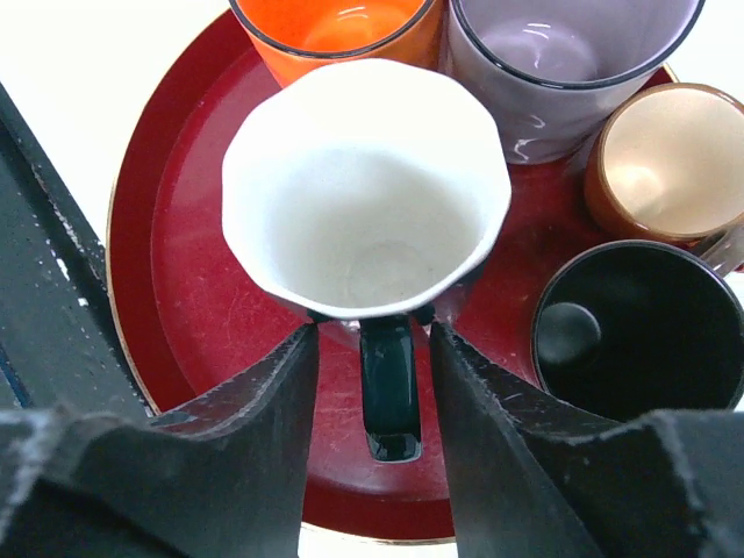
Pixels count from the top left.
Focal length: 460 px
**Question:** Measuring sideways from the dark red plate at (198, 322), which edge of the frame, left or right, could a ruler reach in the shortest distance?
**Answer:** Left.

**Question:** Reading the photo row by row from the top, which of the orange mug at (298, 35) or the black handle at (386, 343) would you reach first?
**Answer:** The orange mug.

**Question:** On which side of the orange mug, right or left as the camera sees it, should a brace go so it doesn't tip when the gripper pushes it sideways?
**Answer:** Left.

